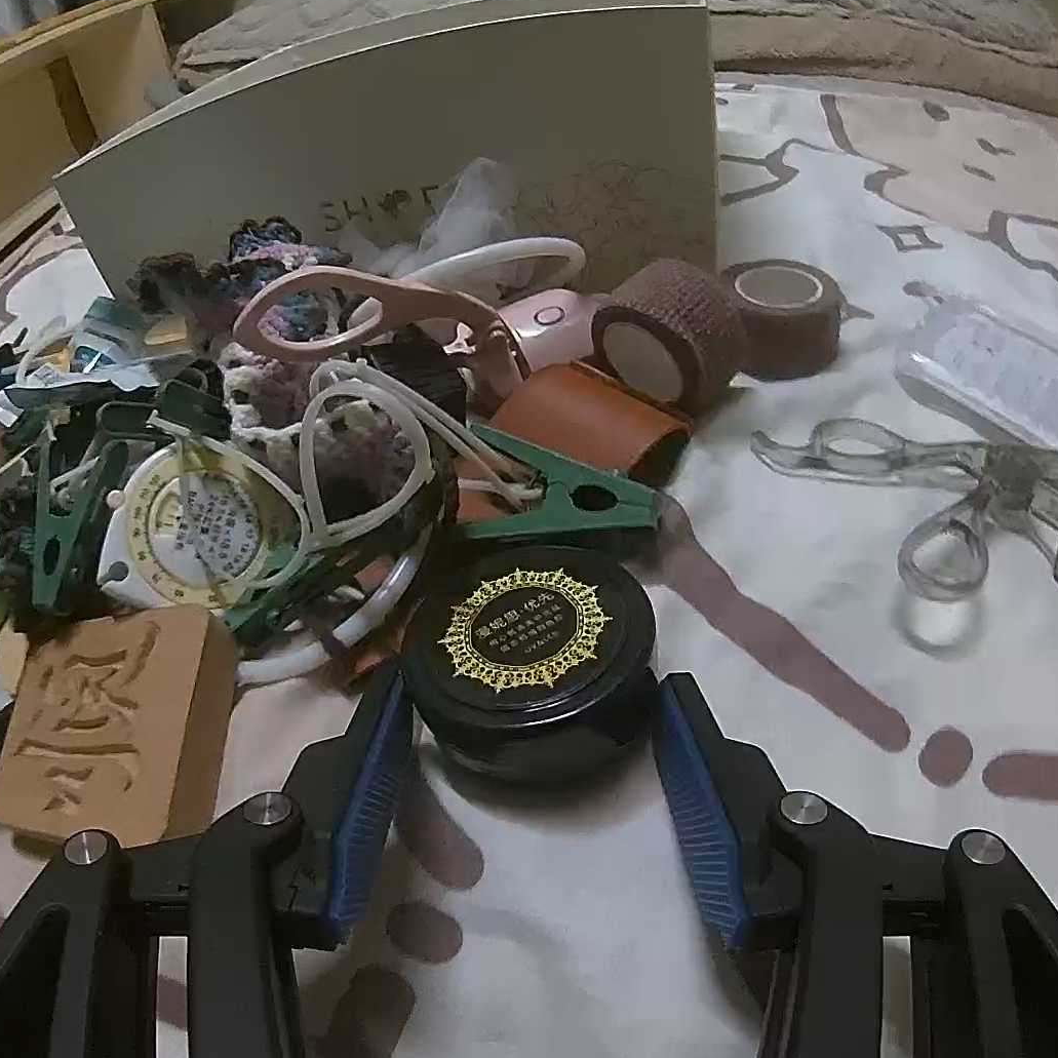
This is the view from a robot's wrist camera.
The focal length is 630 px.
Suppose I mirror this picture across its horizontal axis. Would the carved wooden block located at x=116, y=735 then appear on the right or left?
Left.
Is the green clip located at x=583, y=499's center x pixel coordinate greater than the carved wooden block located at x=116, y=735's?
Yes.
